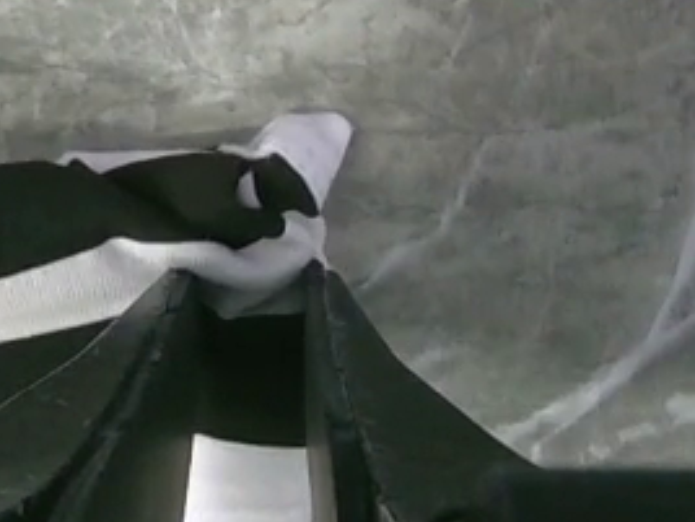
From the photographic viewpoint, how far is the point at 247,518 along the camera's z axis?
0.546 feet

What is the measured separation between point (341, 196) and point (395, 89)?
18mm

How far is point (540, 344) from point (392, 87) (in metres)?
0.045

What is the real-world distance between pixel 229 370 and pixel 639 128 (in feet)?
0.220

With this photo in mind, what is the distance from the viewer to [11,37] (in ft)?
0.466

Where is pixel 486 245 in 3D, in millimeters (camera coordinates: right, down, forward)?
(20, -2, 147)

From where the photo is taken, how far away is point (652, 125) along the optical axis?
13.6 cm

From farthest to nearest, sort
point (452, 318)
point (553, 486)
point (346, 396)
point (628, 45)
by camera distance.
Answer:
point (452, 318) → point (628, 45) → point (346, 396) → point (553, 486)

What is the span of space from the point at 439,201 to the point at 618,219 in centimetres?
2.5

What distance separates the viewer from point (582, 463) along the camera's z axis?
16.1 cm

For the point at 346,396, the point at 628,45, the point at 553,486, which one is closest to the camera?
the point at 553,486

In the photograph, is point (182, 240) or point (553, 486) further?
point (182, 240)

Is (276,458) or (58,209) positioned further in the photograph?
(276,458)

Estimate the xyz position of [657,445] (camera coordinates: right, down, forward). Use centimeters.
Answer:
(4.6, 2.7, 15.8)

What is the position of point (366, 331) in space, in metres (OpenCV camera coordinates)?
(0.002, 0.008, 0.119)

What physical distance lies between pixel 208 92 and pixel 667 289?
70 millimetres

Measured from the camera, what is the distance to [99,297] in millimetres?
142

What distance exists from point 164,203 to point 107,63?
0.073ft

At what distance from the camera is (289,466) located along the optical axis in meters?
0.160

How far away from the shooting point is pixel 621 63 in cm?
13.3

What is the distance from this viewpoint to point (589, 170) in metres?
0.140

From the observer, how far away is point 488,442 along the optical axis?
0.288ft
